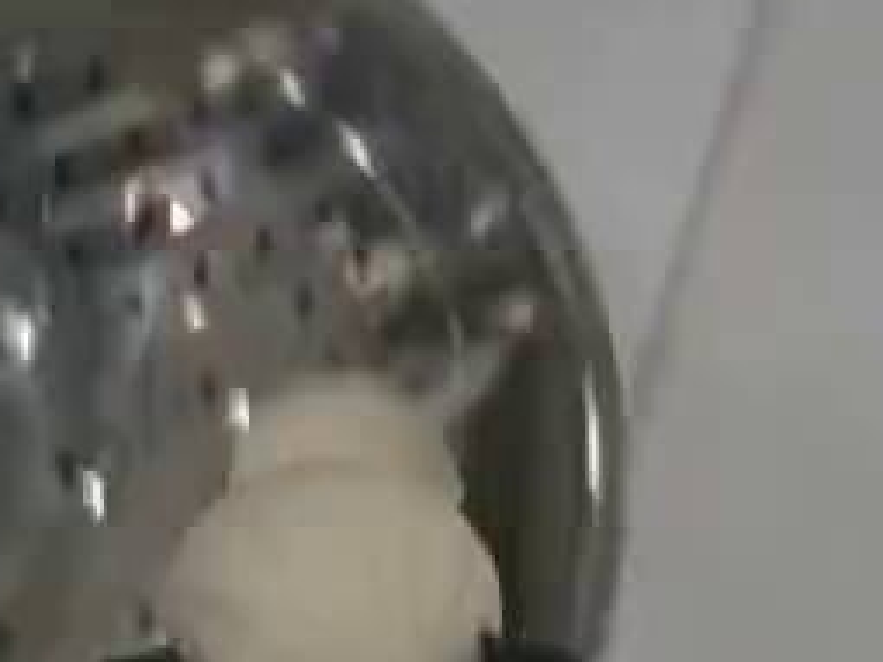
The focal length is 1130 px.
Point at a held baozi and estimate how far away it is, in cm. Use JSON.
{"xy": [330, 584], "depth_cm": 19.4}
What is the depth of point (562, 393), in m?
0.334
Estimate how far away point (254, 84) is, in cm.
34.6
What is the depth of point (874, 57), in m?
0.593
